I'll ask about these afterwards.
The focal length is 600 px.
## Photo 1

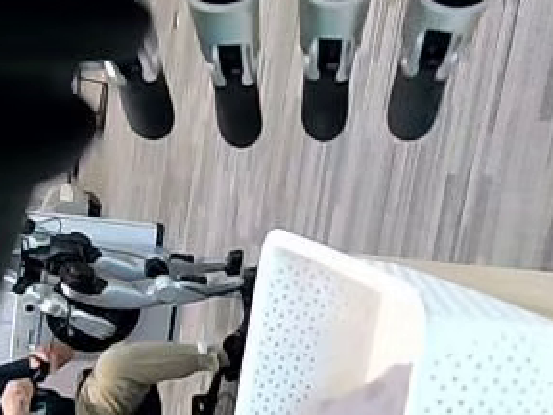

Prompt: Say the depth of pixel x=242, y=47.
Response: 188 mm

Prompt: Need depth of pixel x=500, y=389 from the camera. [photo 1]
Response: 328 mm

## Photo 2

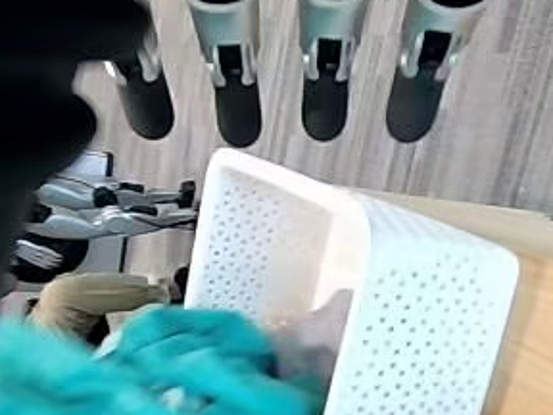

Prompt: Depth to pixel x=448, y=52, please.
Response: 158 mm

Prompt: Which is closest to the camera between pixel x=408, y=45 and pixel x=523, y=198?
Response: pixel x=408, y=45

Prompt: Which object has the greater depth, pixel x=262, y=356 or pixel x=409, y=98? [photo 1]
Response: pixel x=262, y=356

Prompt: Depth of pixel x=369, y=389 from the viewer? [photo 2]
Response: 312 mm

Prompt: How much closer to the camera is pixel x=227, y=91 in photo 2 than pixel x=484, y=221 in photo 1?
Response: 832 mm

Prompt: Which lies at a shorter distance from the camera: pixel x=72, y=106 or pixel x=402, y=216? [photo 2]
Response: pixel x=72, y=106

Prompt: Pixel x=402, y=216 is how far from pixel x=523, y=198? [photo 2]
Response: 582 mm

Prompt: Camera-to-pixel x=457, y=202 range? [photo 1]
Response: 1129 mm

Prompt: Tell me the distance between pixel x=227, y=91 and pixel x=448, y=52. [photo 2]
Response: 94 mm

